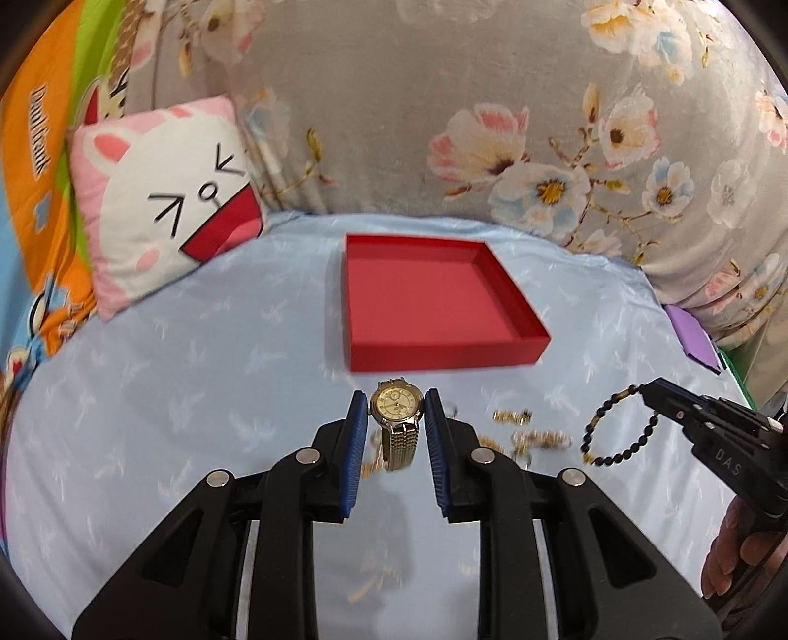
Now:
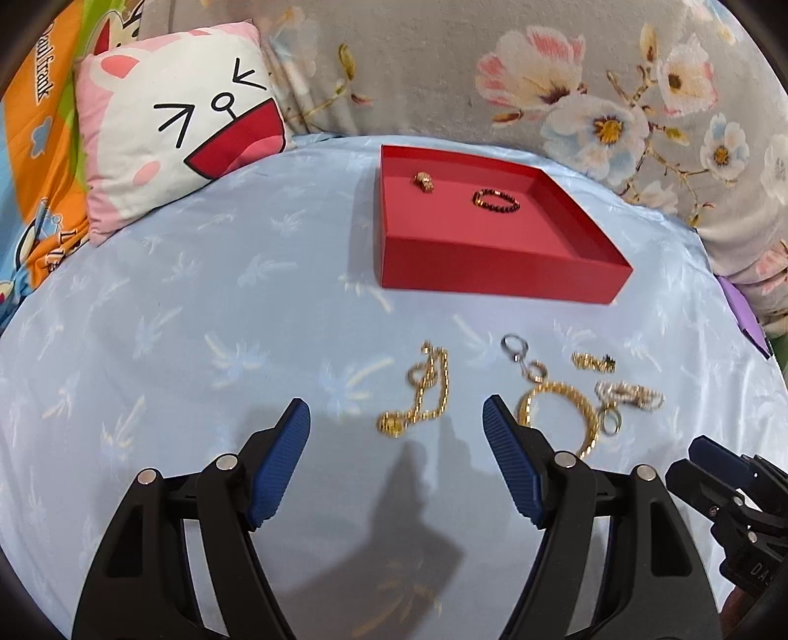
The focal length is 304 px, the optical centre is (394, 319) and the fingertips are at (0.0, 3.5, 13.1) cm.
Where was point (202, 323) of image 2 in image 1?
[223, 404]
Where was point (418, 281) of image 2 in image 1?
[377, 368]
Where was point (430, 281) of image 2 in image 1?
[385, 367]
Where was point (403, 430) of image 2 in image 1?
[369, 474]
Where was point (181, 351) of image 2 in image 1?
[212, 427]
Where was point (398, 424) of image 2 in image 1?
[366, 471]
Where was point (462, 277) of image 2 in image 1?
[408, 364]
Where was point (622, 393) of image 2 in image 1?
[533, 439]
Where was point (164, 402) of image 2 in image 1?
[205, 463]
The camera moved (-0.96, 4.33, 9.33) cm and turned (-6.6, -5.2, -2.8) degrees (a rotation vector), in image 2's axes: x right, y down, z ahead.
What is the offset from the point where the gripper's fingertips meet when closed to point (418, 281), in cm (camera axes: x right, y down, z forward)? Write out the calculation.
In image 1: (377, 368)
Lens distortion: small
Without the rotation = (377, 368) rotated by (6.6, 5.2, 2.8) degrees = (403, 332)
Shift in y = 332 - 281 = 51 px
Pixels from centre = 332 - 319 = 13 px
Depth = (focal length * move down - pixels from centre * move ahead) / shift = (304 * 4.33 - 13 * 9.33) / 51 = (1316.32 - 121.29) / 51 = 1195.03 / 51 = 23.4 cm
Right of the camera = (x - centre x) * depth / focal length = (418 - 394) * 23.4 / 304 = 1.8 cm
Down from the camera = (y - centre y) * depth / focal length = (281 - 319) * 23.4 / 304 = -2.9 cm
From the fingertips = (right, down, depth) - fingertips = (1.8, -2.9, 23.4) - (0.0, 3.5, 13.1) = (1.8, -6.4, 10.3) cm
Between the fingers? no
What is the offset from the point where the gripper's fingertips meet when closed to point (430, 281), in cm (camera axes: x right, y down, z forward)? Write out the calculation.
In image 1: (385, 367)
Lens distortion: small
Without the rotation = (385, 367) rotated by (6.6, 5.2, 2.8) degrees = (411, 332)
Shift in y = 332 - 281 = 51 px
Pixels from centre = 332 - 319 = 13 px
Depth = (focal length * move down - pixels from centre * move ahead) / shift = (304 * 4.33 - 13 * 9.33) / 51 = (1316.32 - 121.29) / 51 = 1195.03 / 51 = 23.4 cm
Right of the camera = (x - centre x) * depth / focal length = (430 - 394) * 23.4 / 304 = 2.8 cm
Down from the camera = (y - centre y) * depth / focal length = (281 - 319) * 23.4 / 304 = -2.9 cm
From the fingertips = (right, down, depth) - fingertips = (2.8, -2.9, 23.4) - (0.0, 3.5, 13.1) = (2.8, -6.4, 10.3) cm
Between the fingers? no
